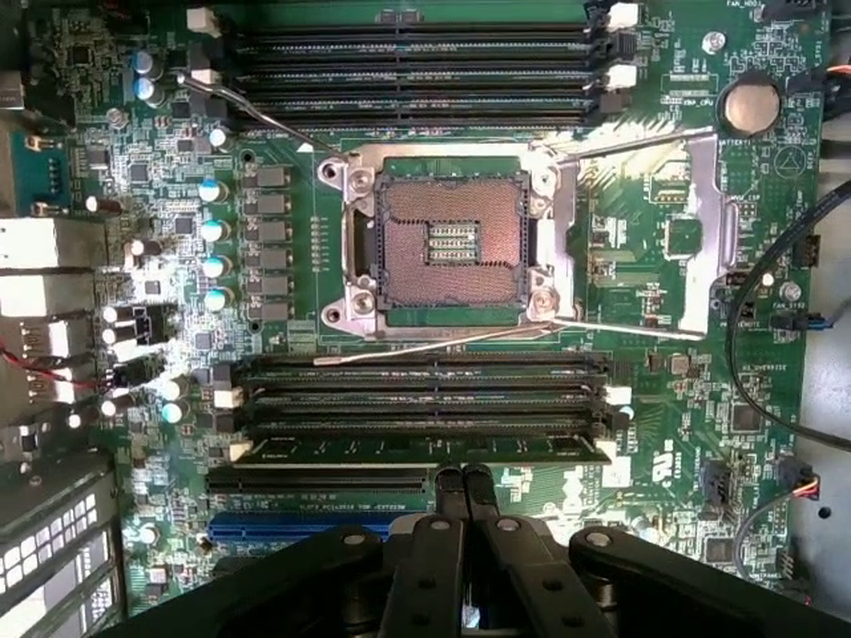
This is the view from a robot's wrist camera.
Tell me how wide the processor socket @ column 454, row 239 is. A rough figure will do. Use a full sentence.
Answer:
A grasp on the processor socket @ column 454, row 239 requires a jaw opening of about 8 cm.
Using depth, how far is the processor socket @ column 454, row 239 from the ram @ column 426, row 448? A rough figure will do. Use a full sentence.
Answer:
The real-world distance between the processor socket @ column 454, row 239 and the ram @ column 426, row 448 is approximately 8 cm.
